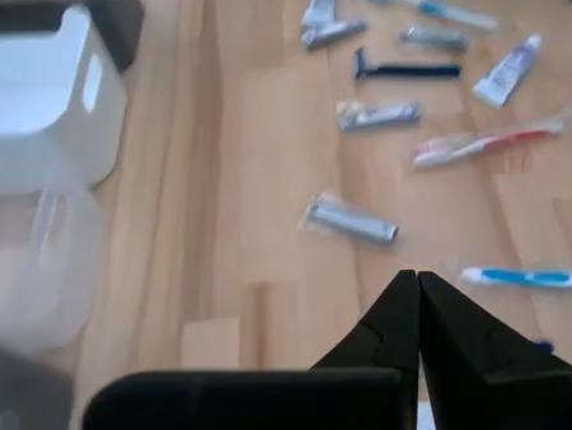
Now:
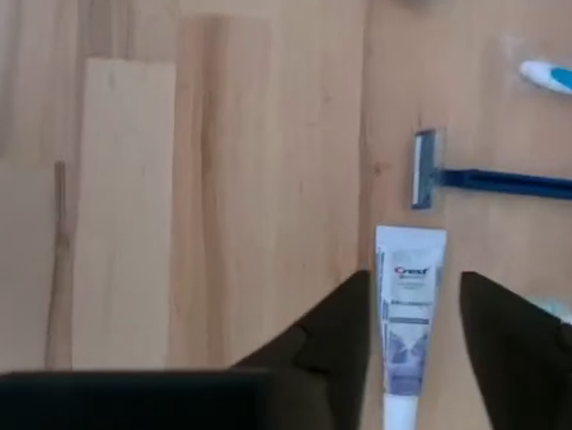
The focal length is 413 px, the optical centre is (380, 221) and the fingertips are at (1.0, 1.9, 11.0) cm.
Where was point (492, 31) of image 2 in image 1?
[438, 256]
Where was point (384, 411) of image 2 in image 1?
out of view
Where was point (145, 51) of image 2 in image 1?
[221, 310]
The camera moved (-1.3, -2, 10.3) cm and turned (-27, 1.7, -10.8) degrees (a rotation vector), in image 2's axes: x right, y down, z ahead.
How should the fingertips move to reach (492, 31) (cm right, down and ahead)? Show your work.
In image 1: (438, 256)
Lens distortion: small
Without the rotation = (438, 256) rotated by (27, -1.7, 10.8) degrees = (440, 65)
Parallax in x = 440 − 492 = -52 px
Pixels from centre = 440 − 380 = 60 px
Depth = (focal length × move right − pixels from centre × move ahead) / parallax = (413 × (-1.3) − 60 × 10.3) / (-52) = (-536.9 − 618) / (-52) = -1154.9 / (-52) = 22.2 cm
Right of the camera = (x − centre x) × depth / focal length = (492 − 380) × 22.2 / 413 = 6.0 cm
Down from the camera = (y − centre y) × depth / focal length = (31 − 221) × 22.2 / 413 = -10.2 cm
From the fingertips = (right, down, depth) − fingertips = (6.0, -10.2, 22.2) − (1.0, 1.9, 11.0) = (5.0, -12.1, 11.2) cm
Between the fingers? no
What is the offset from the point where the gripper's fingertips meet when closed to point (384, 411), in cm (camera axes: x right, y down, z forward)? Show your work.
In image 1: out of view, so can't triangulate
Estimated depth ≈ 20.7 cm
Right of the camera = (x − centre x) × depth / focal length = (384 − 380) × 20.7 / 413 = 0.2 cm
Down from the camera = (y − centre y) × depth / focal length = (411 − 221) × 20.7 / 413 = 9.5 cm
From the fingertips = (right, down, depth) − fingertips = (0.2, 9.5, 20.7) − (1.0, 1.9, 11.0) = (-0.8, 7.6, 9.7) cm
Between the fingers? no
